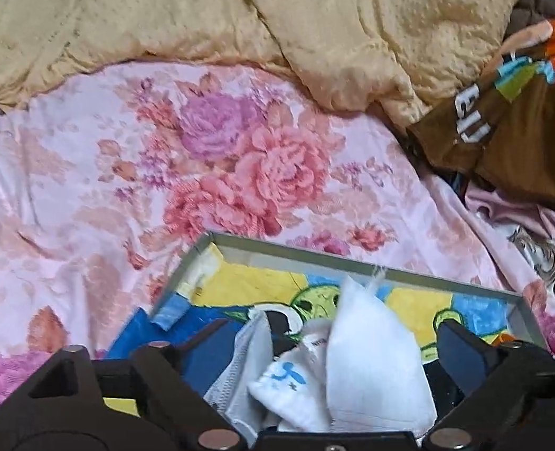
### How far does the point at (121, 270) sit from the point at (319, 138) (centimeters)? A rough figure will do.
36

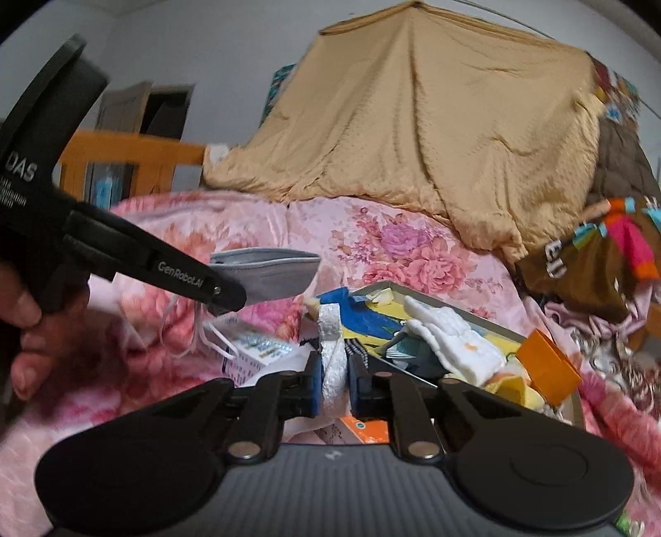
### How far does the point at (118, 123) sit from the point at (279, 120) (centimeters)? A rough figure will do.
99

